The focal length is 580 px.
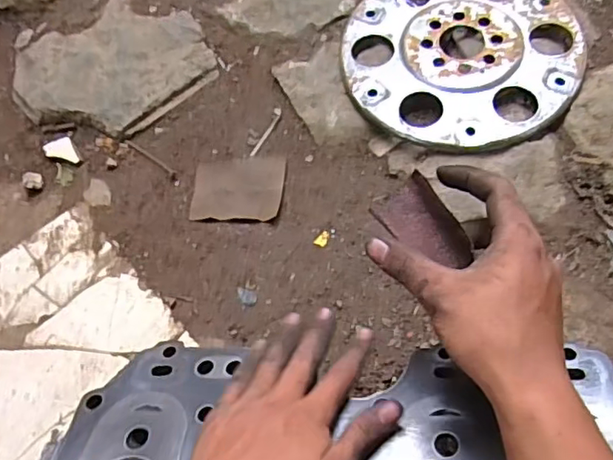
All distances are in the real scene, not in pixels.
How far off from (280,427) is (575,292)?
1.051 ft

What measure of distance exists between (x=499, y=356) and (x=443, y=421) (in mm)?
100

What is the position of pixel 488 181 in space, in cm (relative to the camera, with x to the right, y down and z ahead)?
(11.6, -3.0, 35.7)

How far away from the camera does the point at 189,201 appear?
639 mm

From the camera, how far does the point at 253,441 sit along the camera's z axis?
1.110 feet

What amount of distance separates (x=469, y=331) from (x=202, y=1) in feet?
1.922

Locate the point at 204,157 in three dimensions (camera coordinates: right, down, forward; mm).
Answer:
(-107, -76, 659)

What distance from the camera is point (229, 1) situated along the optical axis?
0.736m

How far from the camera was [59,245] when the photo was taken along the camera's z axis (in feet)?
2.091

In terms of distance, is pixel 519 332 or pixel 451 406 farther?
pixel 451 406

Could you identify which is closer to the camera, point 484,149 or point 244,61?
point 484,149

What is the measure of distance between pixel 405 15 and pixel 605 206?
308 millimetres

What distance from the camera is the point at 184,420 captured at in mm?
408

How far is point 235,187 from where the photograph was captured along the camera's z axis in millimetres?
632

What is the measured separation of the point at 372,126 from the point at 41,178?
365mm

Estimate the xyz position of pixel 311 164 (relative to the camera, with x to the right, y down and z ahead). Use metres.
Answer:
(0.008, -0.068, 0.633)

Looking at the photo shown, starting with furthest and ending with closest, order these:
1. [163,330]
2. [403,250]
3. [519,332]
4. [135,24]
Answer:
[135,24] → [163,330] → [403,250] → [519,332]

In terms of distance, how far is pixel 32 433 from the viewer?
21.50 inches

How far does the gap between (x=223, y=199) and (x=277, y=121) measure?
0.359 feet

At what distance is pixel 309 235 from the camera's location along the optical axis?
59.5 centimetres

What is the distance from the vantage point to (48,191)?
66.9 cm

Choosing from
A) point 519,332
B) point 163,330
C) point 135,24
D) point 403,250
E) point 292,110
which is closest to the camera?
point 519,332

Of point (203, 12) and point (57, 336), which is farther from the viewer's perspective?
point (203, 12)
